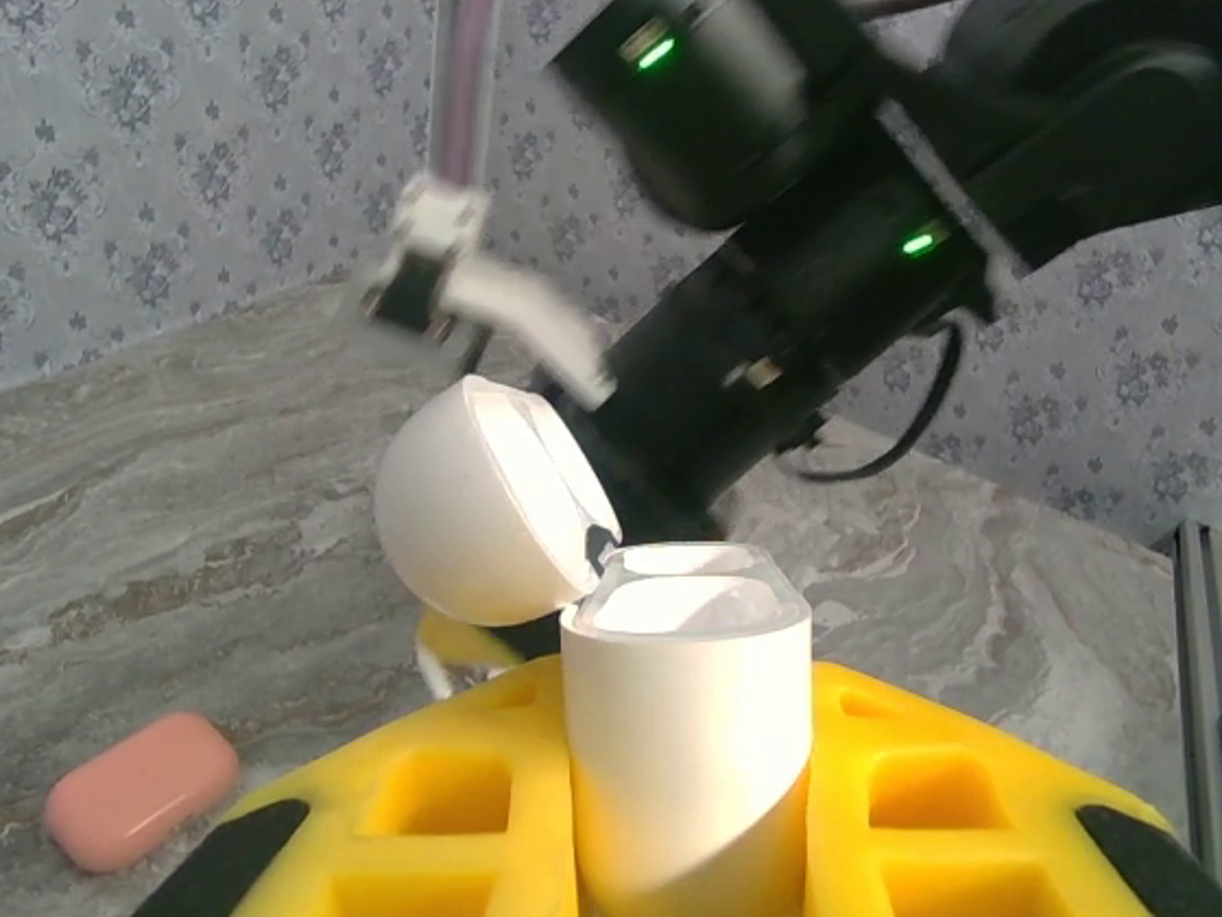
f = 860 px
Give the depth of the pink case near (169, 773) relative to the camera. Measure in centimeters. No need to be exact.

Close to 33 centimeters.

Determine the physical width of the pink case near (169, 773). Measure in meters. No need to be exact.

That'd be about 0.04 meters.

